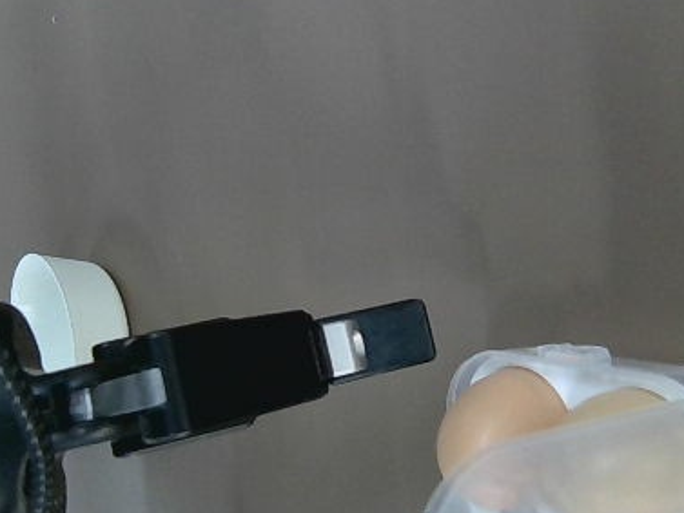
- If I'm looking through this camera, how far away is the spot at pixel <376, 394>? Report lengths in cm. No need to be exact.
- 39 cm.
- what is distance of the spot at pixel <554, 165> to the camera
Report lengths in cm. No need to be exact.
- 30 cm.
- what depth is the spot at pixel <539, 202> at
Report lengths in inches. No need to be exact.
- Around 12 in.
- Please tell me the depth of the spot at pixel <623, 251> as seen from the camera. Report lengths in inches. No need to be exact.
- Roughly 11 in.
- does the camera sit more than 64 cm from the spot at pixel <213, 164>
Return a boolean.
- False
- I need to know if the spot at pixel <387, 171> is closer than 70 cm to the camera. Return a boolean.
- True
